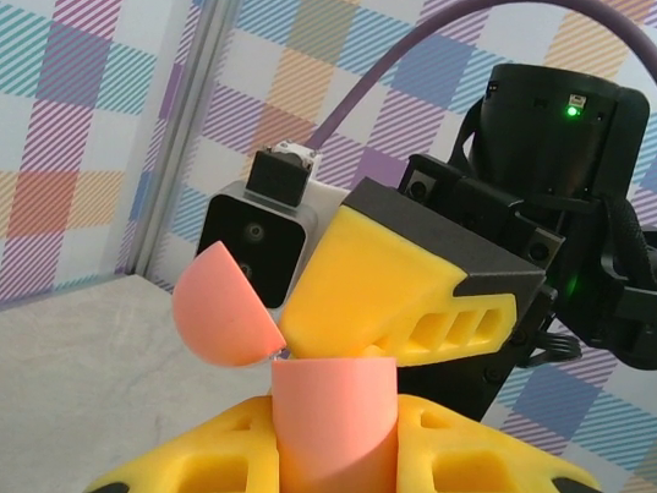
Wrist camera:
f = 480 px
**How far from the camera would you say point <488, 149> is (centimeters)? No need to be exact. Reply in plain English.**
The camera is 21 cm from point <488, 149>.

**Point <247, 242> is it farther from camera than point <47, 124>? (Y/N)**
N

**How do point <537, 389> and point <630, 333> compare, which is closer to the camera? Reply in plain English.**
Closer: point <630, 333>

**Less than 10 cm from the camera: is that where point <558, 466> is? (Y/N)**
Y

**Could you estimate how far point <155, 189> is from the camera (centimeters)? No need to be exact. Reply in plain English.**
Point <155, 189> sits about 80 cm away.

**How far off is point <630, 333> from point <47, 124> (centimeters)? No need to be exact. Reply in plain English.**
Somewhere around 63 cm.

